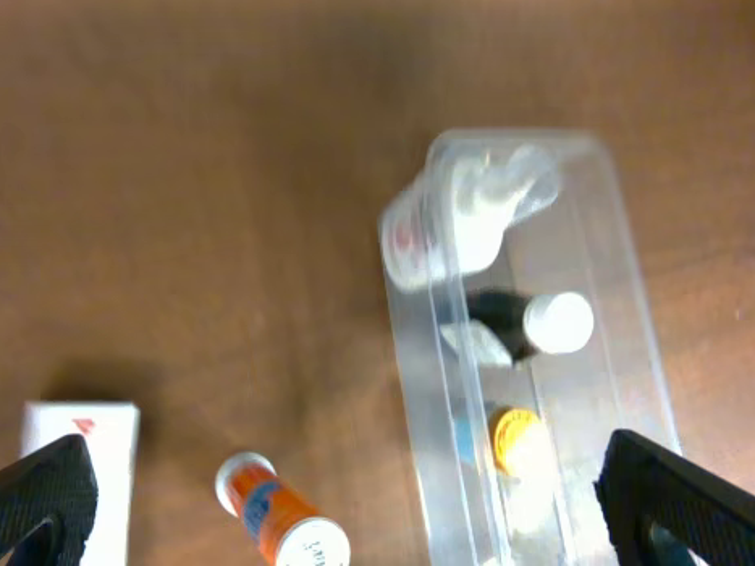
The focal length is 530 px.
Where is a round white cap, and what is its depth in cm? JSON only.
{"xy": [327, 540], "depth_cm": 18.9}
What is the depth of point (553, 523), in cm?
38.0
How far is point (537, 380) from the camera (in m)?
0.398
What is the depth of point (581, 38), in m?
0.487
